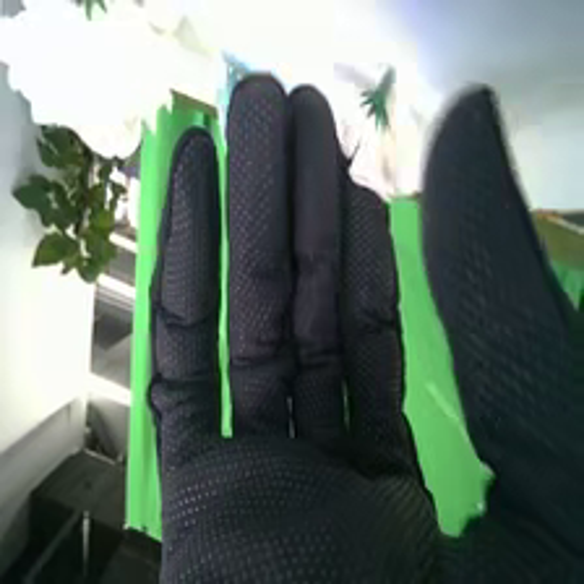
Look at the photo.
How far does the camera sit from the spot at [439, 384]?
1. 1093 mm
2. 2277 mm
1
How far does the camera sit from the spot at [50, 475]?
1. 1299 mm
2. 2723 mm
2
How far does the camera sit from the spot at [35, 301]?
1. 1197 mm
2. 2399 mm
2
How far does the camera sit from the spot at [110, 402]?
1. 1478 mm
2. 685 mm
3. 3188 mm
3
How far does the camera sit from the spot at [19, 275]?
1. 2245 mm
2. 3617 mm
1
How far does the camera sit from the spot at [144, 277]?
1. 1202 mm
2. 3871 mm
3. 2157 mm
1
